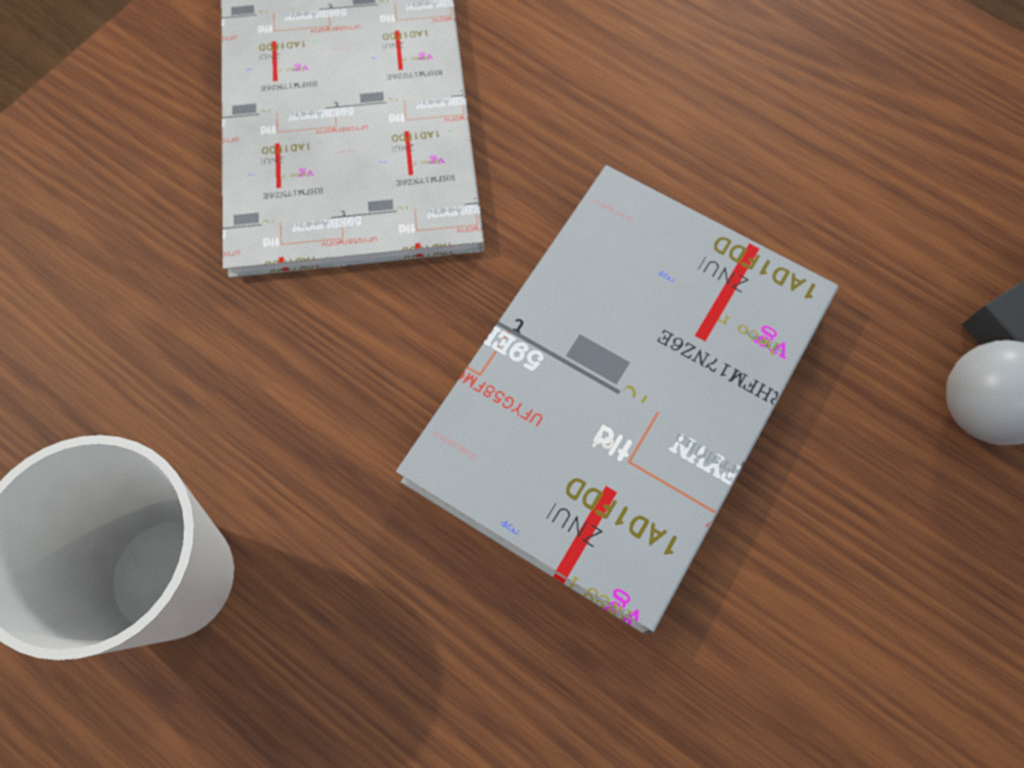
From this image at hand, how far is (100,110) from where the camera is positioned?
0.451m

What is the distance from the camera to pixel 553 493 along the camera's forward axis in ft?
1.185

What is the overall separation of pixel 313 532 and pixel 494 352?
0.114 metres

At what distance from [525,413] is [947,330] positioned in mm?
214

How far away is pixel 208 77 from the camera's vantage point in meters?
0.460

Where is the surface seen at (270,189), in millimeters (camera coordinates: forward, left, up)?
(424, 121, 98)

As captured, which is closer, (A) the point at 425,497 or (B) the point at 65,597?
(B) the point at 65,597

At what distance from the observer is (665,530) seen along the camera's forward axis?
14.02 inches

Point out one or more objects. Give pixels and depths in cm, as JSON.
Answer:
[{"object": "book", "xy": [620, 396], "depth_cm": 37.7}]

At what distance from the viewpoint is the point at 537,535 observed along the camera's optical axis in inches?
13.96

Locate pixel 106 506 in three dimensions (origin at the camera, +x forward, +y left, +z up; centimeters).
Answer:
(33.9, 16.3, -4.9)

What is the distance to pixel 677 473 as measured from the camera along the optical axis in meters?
0.365

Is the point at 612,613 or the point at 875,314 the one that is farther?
the point at 875,314

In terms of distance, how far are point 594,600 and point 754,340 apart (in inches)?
5.45

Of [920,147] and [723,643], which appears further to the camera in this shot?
[920,147]

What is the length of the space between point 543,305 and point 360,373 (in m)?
0.092

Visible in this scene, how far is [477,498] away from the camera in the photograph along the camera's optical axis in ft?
1.181

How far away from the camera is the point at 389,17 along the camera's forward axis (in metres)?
0.463
